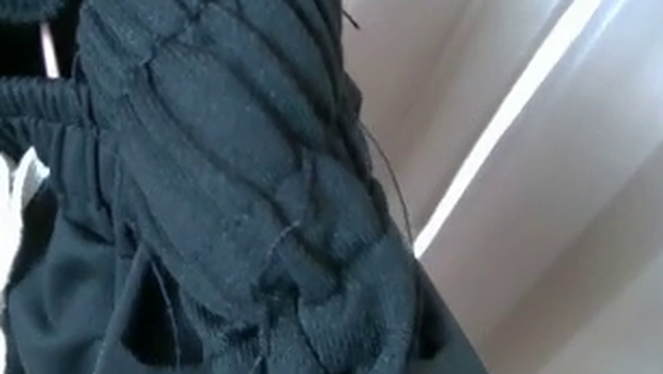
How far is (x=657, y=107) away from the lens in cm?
72.9

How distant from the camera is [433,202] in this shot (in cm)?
97.7

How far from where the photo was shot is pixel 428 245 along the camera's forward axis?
100.4cm

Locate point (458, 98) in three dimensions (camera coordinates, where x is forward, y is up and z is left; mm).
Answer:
(901, 111, -152)

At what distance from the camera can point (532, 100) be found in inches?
32.10

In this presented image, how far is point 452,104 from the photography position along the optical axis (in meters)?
0.91

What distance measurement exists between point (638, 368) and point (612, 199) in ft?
0.60

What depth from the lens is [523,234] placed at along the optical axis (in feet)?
2.95

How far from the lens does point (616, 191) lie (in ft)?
2.60

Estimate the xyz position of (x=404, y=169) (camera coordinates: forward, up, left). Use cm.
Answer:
(100.5, 2.5, -9.7)

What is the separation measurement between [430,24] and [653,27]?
274 mm

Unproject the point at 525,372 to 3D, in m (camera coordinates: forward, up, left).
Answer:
(0.933, -0.234, -0.238)

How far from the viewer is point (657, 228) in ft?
2.43

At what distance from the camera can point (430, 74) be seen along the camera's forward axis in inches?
36.53
